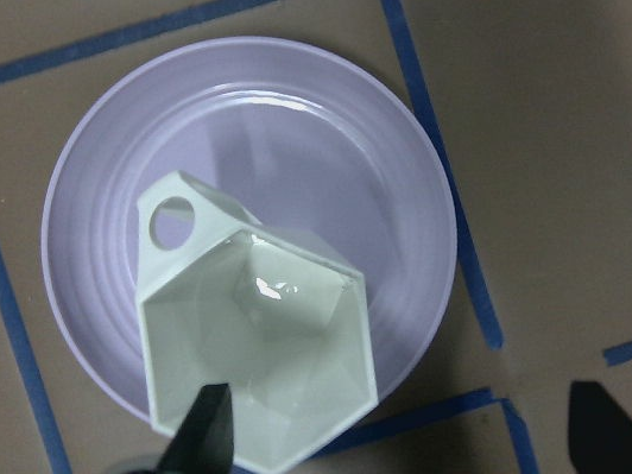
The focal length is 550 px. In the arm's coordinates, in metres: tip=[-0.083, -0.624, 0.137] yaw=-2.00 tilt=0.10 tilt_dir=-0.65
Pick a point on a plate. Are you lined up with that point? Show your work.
Plate: at (275, 120)
Where the gripper would land: (380, 298)
Offset right in the picture: about -0.053 m
Offset up in the picture: about 0.094 m
Picture right, in the arm's axes = (cos(yaw), sin(yaw)) = (cos(-2.00), sin(-2.00)) = (-0.416, -0.909)
Picture up, in the arm's axes = (-sin(yaw), cos(yaw)) = (0.909, -0.416)
Move = offset right * picture right + offset up * picture up = -0.053 * (-0.416, -0.909) + 0.094 * (0.909, -0.416) = (0.107, 0.009) m
Target = tip + move = (-0.083, -0.624) + (0.107, 0.009) = (0.024, -0.615) m
Length of the move = sqrt(0.107^2 + 0.009^2) = 0.107 m
Lined up (within 0.02 m)? 0.107 >= 0.02, so no
